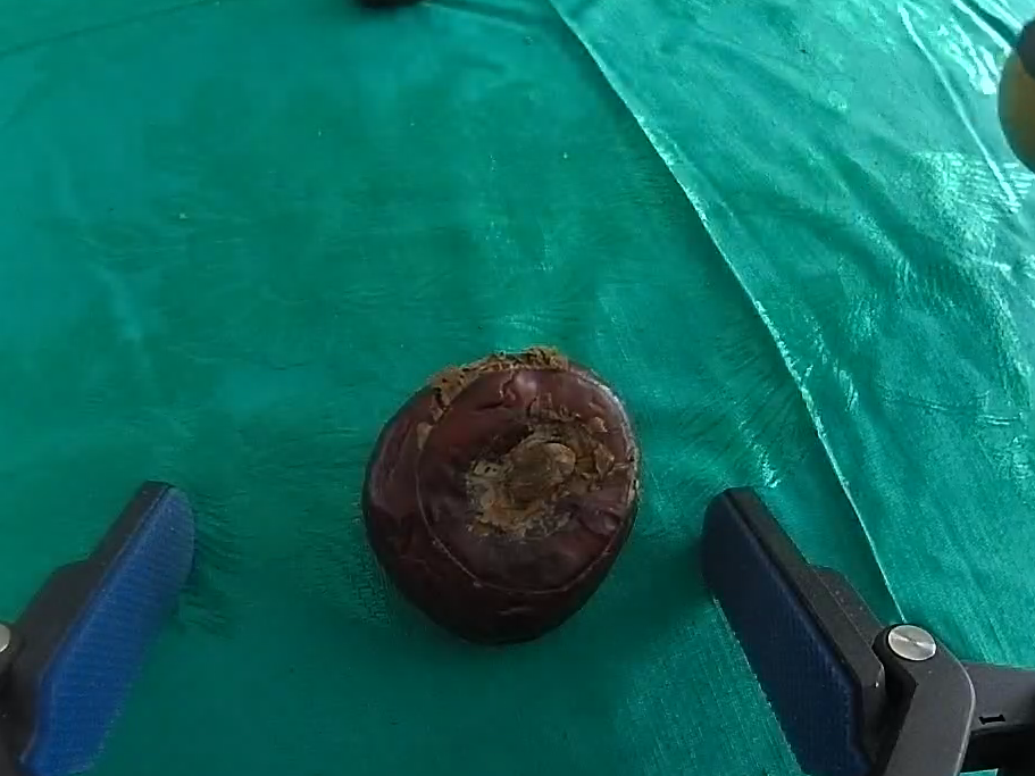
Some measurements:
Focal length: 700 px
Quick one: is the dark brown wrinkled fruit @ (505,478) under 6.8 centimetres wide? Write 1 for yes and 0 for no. 1
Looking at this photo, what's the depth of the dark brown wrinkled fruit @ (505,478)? 9.7 centimetres
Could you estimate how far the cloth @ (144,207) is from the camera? 16.3 centimetres
